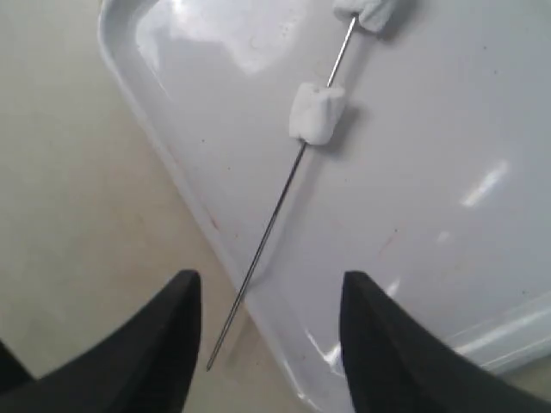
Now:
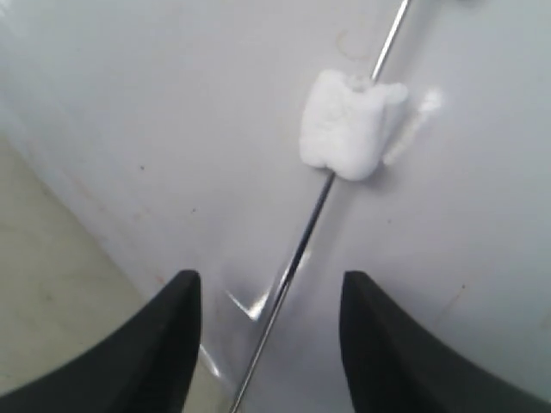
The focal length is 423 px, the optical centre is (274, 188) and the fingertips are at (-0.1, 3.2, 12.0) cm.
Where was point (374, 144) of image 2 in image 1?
[325, 120]
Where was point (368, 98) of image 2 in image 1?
[320, 94]
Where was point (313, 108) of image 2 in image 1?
[295, 105]
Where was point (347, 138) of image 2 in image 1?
[310, 118]
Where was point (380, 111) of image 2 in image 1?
[326, 101]
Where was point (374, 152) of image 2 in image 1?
[324, 125]
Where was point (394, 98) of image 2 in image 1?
[335, 94]
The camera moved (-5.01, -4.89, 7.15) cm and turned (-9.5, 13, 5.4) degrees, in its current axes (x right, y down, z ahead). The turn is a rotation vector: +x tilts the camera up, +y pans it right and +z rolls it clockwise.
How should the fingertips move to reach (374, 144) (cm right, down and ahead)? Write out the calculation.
Match in image 1: (325, 120)
Lens distortion: small
Corrected for the turn = (325, 120) rotated by (9.5, -13, -5.4) degrees = (218, 45)
Shift in x = 218 - 374 = -156 px
Pixels from centre = 218 - 274 = -56 px
Depth = (focal length * move right - pixels from centre * move ahead) / shift = (423 * (-5.01) - (-56) * 7.15) / (-156) = (-2119.23 - (-400.4)) / (-156) = -1718.83 / (-156) = 11.0 cm
Right of the camera = (x - centre x) * depth / focal length = (374 - 274) * 11.0 / 423 = 2.6 cm
Down from the camera = (y - centre y) * depth / focal length = (144 - 188) * 11.0 / 423 = -1.1 cm
Offset = (right, down, depth) - fingertips = (2.6, -1.1, 11.0) - (-0.1, 3.2, 12.0) = (2.7, -4.3, -1.0) cm
Between the fingers? no
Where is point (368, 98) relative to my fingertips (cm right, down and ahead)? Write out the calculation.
Match in image 1: (320, 94)
Lens distortion: small
Corrected for the turn = (320, 94) rotated by (9.5, -13, -5.4) degrees = (210, 17)
Shift in x = 210 - 368 = -158 px
Pixels from centre = 210 - 274 = -64 px
Depth = (focal length * move right - pixels from centre * move ahead) / shift = (423 * (-5.01) - (-64) * 7.15) / (-158) = (-2119.23 - (-457.6)) / (-158) = -1661.63 / (-158) = 10.5 cm
Right of the camera = (x - centre x) * depth / focal length = (368 - 274) * 10.5 / 423 = 2.3 cm
Down from the camera = (y - centre y) * depth / focal length = (98 - 188) * 10.5 / 423 = -2.2 cm
Offset = (right, down, depth) - fingertips = (2.3, -2.2, 10.5) - (-0.1, 3.2, 12.0) = (2.4, -5.4, -1.5) cm
Between the fingers? no
